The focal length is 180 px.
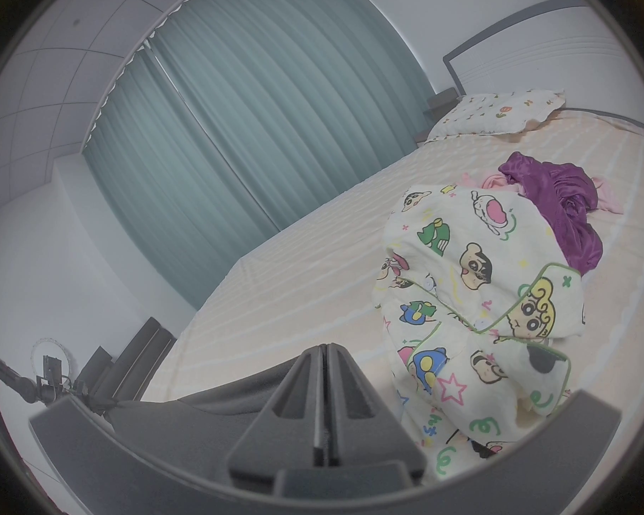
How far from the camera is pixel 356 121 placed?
3.703 feet

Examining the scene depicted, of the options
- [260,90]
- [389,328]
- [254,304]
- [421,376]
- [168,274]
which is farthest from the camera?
[168,274]

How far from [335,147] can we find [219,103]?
983 mm

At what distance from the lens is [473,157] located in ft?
1.414

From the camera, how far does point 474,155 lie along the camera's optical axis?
1.440ft

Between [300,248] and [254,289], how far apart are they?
23.0 cm

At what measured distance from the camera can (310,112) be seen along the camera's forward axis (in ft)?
3.606

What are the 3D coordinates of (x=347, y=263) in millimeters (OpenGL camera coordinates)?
(57, -13, -419)

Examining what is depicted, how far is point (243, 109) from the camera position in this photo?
1068mm

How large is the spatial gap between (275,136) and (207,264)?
142.5cm

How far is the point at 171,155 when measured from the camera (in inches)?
47.04

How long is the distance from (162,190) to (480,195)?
7.031 feet

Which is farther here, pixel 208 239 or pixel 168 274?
pixel 168 274

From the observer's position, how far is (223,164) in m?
1.275

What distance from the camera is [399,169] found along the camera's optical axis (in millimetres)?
798

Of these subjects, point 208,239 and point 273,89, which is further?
point 208,239

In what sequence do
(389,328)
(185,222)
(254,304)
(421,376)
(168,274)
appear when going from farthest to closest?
1. (168,274)
2. (185,222)
3. (254,304)
4. (389,328)
5. (421,376)

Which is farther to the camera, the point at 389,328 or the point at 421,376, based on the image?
the point at 389,328

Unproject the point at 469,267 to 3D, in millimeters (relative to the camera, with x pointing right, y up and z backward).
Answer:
(140, -10, -146)

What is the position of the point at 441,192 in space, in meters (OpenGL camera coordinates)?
(0.152, 0.081, -0.201)

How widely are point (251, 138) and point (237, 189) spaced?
42.1 centimetres

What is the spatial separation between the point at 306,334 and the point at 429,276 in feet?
0.718

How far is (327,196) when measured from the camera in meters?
1.411
